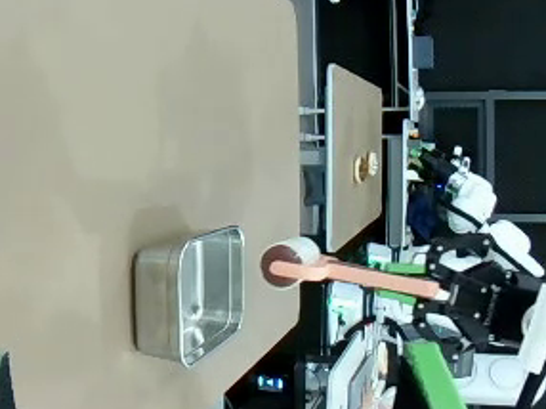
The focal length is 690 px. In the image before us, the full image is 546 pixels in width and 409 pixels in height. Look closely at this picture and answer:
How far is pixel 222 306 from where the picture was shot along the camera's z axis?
800mm

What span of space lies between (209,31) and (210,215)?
0.224 metres

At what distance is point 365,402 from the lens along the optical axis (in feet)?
8.604

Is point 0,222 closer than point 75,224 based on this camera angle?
Yes

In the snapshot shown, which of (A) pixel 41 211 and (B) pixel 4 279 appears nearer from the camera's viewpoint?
(B) pixel 4 279

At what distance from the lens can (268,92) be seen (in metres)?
1.071

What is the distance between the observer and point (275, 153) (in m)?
1.107

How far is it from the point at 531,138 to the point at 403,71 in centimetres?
98.5

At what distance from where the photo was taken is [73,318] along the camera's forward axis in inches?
21.72

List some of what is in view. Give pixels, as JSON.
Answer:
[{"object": "roller", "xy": [323, 268]}, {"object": "pan", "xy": [189, 301]}]

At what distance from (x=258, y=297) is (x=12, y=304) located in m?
0.587

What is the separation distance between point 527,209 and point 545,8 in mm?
1356

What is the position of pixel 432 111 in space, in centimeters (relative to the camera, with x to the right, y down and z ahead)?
(110.5, -62.6, 466.6)

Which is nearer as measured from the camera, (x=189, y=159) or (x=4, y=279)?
(x=4, y=279)

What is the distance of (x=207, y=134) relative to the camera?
0.831m

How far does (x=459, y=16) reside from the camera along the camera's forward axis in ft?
14.942

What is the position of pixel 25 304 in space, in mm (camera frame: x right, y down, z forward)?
(-182, 76, 489)

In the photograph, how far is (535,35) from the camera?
4.391m
